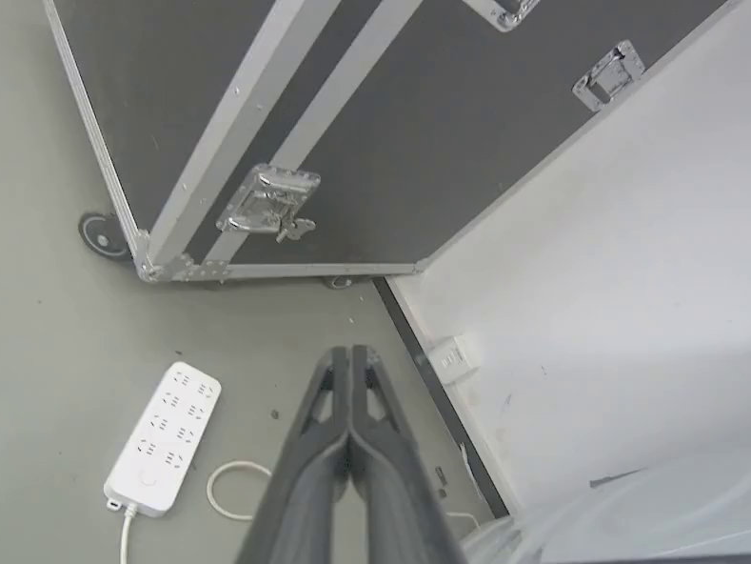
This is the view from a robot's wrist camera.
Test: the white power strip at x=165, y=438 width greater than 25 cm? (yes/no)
No
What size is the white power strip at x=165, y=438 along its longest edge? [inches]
It comes to about 9.8 in.
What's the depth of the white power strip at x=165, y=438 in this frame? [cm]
It's 72.7 cm away.
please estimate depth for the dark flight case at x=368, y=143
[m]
Depth: 0.781 m.
